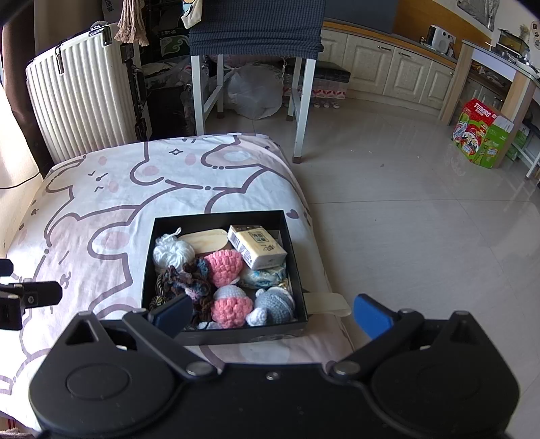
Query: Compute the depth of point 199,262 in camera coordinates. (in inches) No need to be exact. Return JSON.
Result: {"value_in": 13}
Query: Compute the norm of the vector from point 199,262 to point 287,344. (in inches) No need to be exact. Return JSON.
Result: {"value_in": 6}
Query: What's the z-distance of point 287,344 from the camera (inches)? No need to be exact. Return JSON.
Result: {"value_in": 13}
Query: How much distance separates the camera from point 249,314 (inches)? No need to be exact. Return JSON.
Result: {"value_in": 12}
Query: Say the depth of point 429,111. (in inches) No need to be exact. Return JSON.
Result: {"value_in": 60}
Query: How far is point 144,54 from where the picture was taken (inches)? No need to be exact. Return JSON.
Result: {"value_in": 37}
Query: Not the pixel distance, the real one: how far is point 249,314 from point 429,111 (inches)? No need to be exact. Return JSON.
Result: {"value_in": 81}
